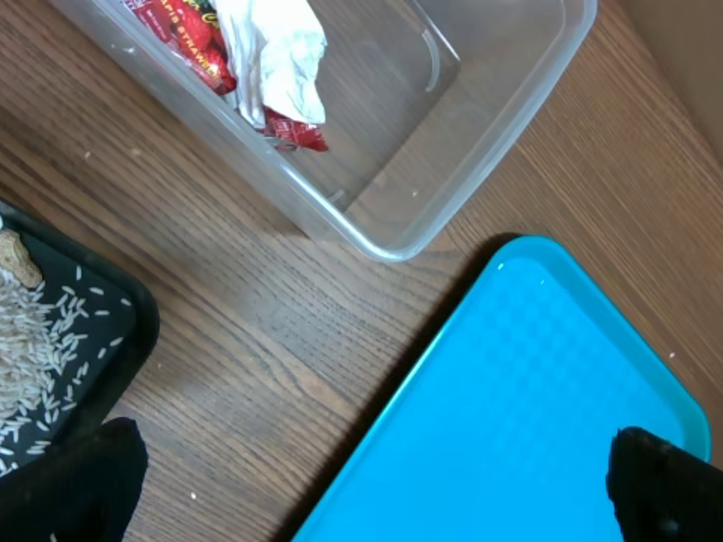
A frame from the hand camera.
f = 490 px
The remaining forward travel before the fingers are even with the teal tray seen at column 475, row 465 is 174 millimeters.
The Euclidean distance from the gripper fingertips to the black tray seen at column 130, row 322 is 190 millimeters.
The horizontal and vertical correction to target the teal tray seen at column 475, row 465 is 67 millimeters right and 197 millimeters down.
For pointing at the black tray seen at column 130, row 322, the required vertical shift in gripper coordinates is down.
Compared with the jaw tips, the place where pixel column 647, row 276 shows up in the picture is higher.
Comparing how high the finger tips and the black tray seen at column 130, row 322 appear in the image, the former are lower.
